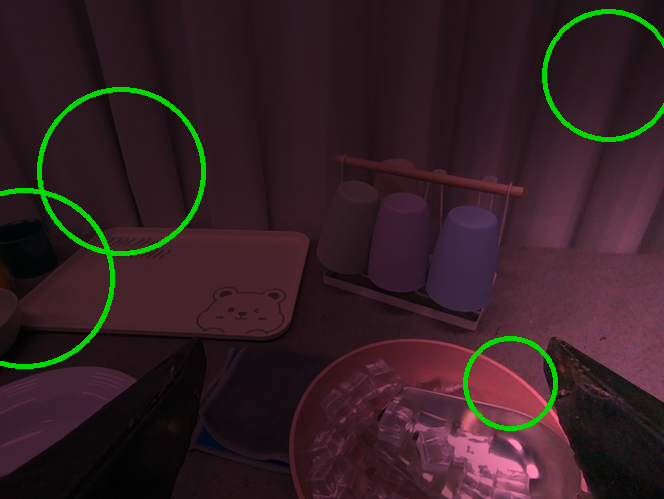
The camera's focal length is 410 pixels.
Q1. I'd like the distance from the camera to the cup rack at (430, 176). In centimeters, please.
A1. 54.5cm, roughly.

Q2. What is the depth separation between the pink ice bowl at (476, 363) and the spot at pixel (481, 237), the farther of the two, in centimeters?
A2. The spot at pixel (481, 237) is 8.5cm farther back.

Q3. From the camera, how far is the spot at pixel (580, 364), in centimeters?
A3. It's 8.7cm away.

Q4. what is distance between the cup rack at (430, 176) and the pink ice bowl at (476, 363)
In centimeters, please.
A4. Looks like 27.3cm.

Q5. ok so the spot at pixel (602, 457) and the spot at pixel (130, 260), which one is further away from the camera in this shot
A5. That's the spot at pixel (130, 260).

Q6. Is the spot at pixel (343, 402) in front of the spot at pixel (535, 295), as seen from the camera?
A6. yes

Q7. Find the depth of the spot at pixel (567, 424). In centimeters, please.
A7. That's 9.1cm.

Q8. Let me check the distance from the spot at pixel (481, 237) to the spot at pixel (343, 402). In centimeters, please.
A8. I get 22.8cm.

